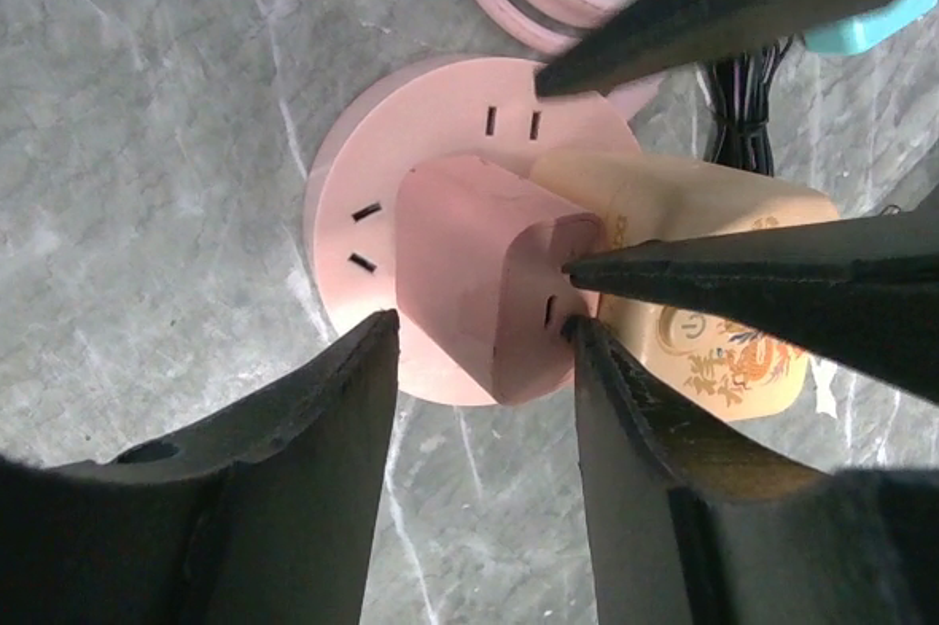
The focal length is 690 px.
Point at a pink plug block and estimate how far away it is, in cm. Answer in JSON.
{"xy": [490, 234], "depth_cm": 13.4}
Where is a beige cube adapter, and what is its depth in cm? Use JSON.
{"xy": [659, 196], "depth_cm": 13.9}
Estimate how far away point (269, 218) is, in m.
0.198
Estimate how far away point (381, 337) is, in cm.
13.1
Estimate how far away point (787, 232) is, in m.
0.107
